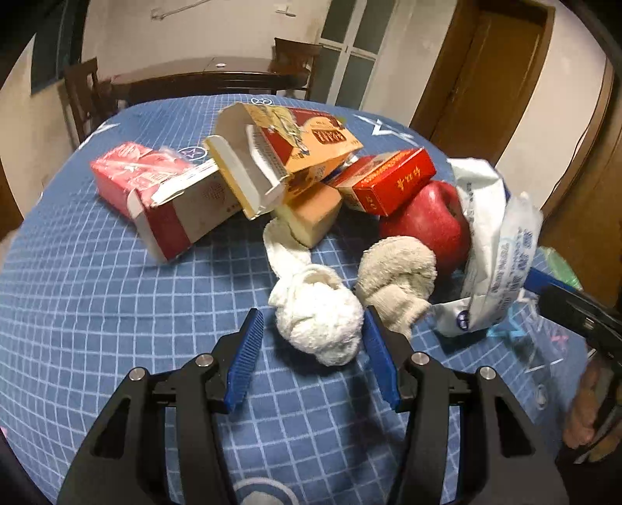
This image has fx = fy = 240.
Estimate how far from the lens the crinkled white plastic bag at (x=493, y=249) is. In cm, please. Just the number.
11.3

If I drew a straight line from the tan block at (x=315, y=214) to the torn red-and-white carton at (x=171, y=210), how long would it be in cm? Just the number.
9.4

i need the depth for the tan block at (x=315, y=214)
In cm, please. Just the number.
15.6

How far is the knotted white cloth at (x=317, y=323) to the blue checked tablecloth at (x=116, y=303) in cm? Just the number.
12.1

